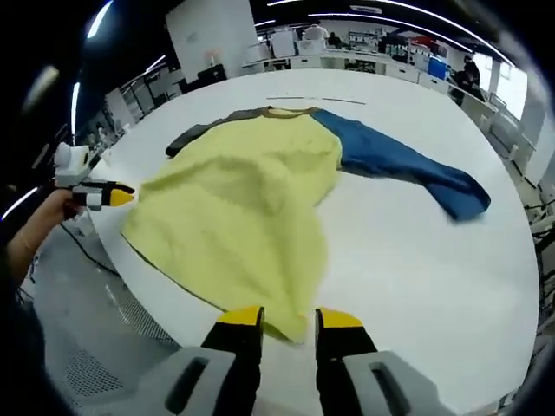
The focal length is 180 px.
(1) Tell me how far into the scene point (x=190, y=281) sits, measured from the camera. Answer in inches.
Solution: 6.8 inches
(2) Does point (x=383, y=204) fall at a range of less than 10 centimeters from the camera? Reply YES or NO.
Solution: NO
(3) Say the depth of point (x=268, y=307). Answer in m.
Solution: 0.148 meters
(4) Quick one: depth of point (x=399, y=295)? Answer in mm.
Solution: 133 millimeters
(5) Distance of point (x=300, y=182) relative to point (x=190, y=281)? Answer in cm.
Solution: 17.3 centimeters
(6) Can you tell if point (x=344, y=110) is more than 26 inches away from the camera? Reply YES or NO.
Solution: NO
